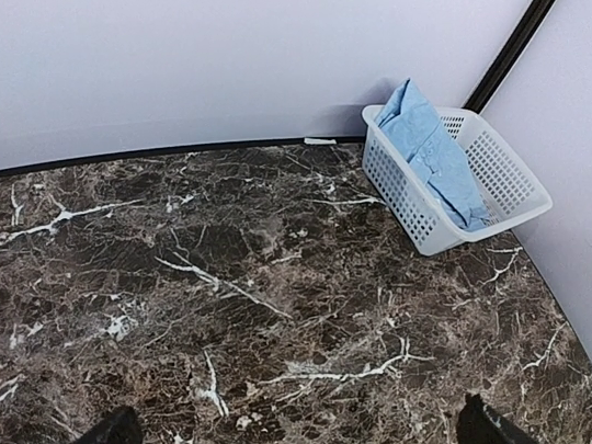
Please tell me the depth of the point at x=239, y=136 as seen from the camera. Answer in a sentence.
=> Along the camera's viewing axis, the point at x=239, y=136 is 59.5 centimetres out.
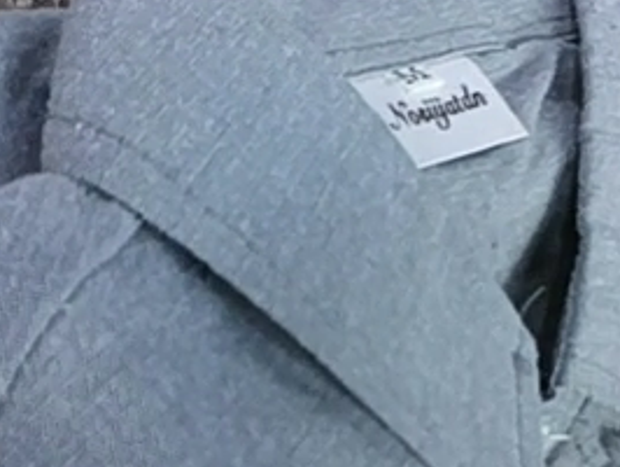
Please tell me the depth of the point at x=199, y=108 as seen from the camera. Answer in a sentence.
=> Along the camera's viewing axis, the point at x=199, y=108 is 9.3 centimetres out.
